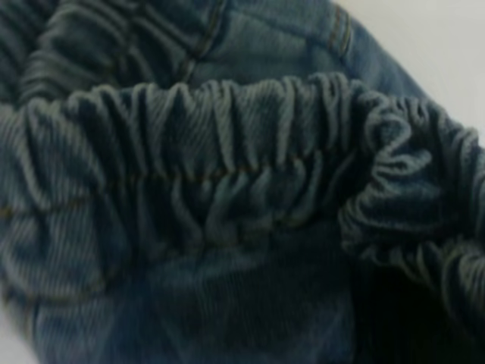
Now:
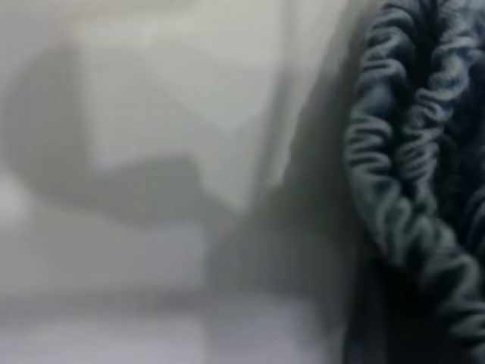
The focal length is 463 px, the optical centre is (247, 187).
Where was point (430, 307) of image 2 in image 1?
on the gripper
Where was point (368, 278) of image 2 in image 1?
on the gripper
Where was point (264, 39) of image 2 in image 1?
out of view
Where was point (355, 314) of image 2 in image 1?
on the gripper
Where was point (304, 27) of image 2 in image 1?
out of view
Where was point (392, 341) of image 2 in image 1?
on the gripper
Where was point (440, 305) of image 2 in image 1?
on the gripper
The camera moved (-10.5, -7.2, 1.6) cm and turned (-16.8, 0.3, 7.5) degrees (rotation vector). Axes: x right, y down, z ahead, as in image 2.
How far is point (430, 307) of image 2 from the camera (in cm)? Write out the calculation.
Match in image 1: it moves with the camera, so can't triangulate
Estimated depth: about 10.3 cm
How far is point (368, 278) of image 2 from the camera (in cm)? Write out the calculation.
Match in image 1: it moves with the camera, so can't triangulate
Estimated depth: about 11.4 cm
